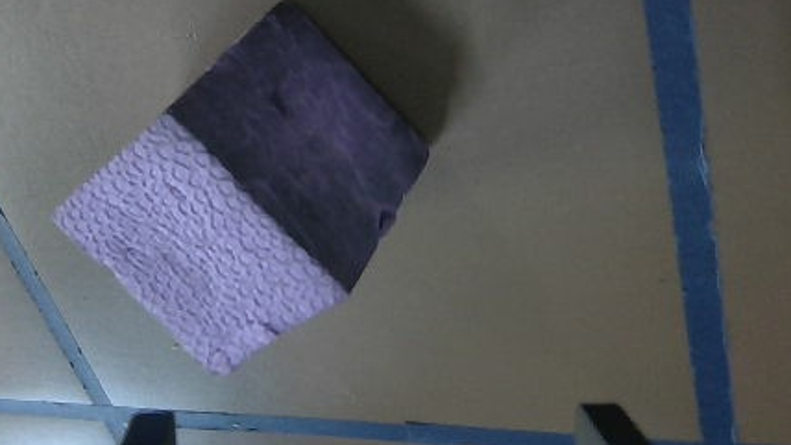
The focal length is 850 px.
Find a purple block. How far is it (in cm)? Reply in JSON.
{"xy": [241, 216], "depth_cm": 17.6}
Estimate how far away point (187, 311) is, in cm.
19.0
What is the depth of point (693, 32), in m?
0.195
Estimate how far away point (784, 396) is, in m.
0.242
